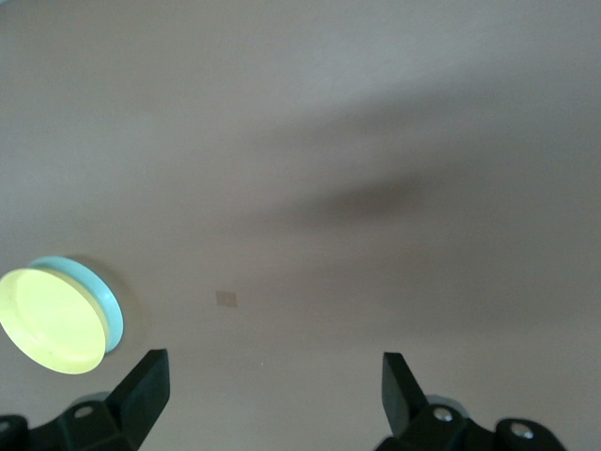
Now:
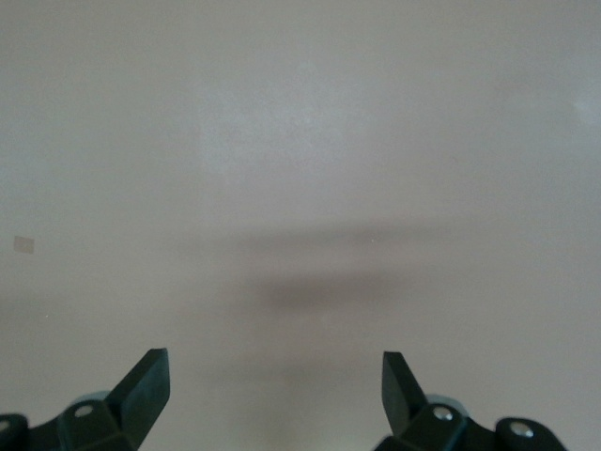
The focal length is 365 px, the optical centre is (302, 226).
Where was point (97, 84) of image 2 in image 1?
[274, 103]
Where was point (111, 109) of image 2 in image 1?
[296, 132]
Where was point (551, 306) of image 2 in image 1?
out of view
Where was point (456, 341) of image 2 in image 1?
out of view
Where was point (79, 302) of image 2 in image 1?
[294, 349]
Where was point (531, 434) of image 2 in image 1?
on the gripper
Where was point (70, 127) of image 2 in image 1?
[252, 164]
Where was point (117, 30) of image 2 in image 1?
[289, 23]
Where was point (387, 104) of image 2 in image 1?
out of view
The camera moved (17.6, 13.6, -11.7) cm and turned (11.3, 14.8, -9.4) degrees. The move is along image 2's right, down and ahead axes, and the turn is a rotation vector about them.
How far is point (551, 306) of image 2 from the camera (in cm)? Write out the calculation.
Match in image 1: out of view, so can't triangulate
Depth by eye ≈ 56.3 cm
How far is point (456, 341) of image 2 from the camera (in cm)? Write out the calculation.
Match in image 1: out of view, so can't triangulate
Depth by eye ≈ 57.0 cm
